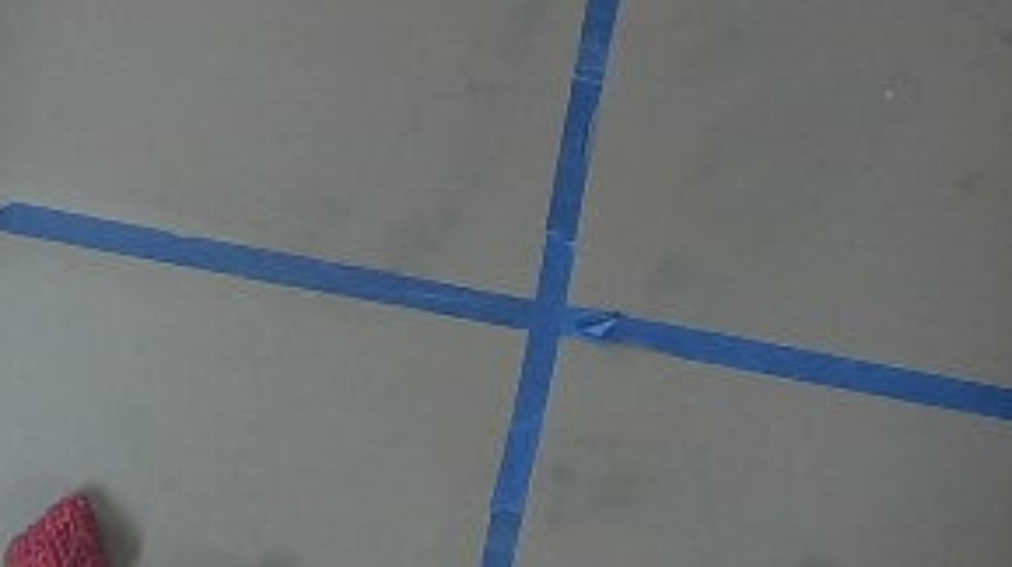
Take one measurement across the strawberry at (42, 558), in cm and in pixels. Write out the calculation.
Physical size ≈ 3.1 cm
Edge pixels: (5, 558), (106, 558)
Apparent size = 106 - 5 = 101 px
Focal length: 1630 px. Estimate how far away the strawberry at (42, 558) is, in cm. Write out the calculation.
Depth = focal length × physical size / apparent size = 1630 × 3.1 / 101 = 50.0 cm
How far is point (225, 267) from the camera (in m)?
0.51
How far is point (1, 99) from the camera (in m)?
0.51
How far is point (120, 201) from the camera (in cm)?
51.1
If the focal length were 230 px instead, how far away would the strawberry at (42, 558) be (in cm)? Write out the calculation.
Depth = focal length × physical size / apparent size = 230 × 3.1 / 101 = 7.1 cm
